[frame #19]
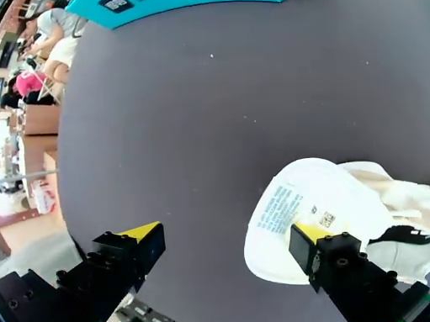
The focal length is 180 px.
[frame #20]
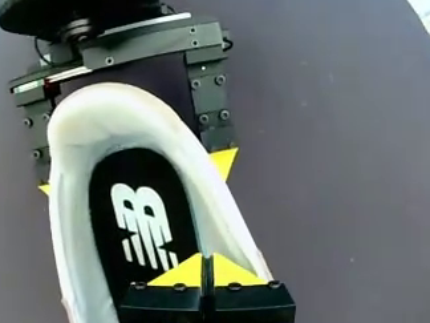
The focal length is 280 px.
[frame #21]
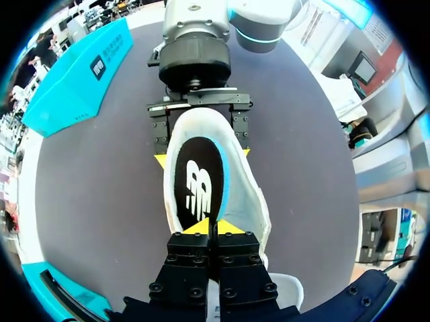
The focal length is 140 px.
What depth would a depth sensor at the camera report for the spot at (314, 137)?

around 10.1 in

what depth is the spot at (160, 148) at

around 6.9 in

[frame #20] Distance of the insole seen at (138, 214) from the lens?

around 6.0 in

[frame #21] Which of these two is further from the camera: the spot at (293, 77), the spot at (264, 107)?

the spot at (293, 77)

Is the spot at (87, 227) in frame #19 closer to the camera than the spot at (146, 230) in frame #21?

no

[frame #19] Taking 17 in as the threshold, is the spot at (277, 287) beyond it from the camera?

no

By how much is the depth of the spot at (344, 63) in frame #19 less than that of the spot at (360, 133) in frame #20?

3.6 in

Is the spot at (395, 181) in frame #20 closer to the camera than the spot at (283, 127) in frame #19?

no

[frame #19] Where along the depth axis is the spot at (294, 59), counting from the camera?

around 6.3 in

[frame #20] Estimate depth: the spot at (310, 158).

around 8.5 in

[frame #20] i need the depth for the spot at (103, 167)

around 6.0 in

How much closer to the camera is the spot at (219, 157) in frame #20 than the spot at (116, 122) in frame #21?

2.8 in

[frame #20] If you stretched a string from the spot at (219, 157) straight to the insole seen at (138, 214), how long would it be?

around 2.2 in

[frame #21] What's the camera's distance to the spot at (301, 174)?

around 9.0 in

